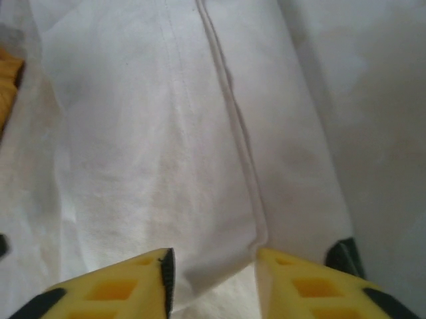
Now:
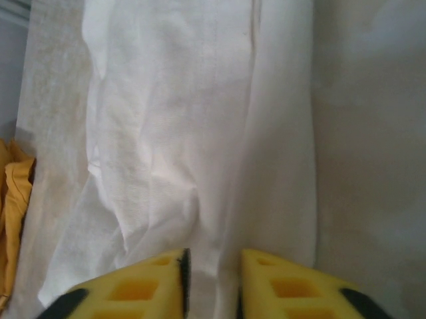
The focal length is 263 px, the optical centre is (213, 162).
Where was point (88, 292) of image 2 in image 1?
on the gripper
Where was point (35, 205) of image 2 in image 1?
[20, 112]
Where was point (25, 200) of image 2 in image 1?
[8, 105]
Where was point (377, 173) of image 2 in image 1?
out of view
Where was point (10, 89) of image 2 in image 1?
out of view
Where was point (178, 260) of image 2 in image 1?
on the gripper
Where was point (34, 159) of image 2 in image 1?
[23, 61]
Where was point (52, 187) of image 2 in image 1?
[44, 93]
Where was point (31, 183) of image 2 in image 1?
[16, 88]
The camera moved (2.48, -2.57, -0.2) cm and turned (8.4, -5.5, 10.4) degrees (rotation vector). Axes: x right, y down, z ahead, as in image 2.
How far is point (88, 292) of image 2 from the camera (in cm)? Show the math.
In image 1: it moves with the camera, so can't triangulate
Estimated depth ≈ 6.3 cm
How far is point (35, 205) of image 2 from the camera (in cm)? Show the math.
In image 1: (20, 112)
Lens distortion: small
Corrected for the turn = (20, 112) rotated by (-8.4, 5.5, -10.4) degrees = (56, 184)
Disparity in x = 56 - 35 = 21 px
Pixels from centre = 56 - 213 = -157 px
Depth = (focal length · move right - pixels from centre · move ahead) / disparity = (263 · 2.48 - (-157) · (-0.2)) / 21 = (652.24 - 31.4) / 21 = 620.84 / 21 = 29.6 cm
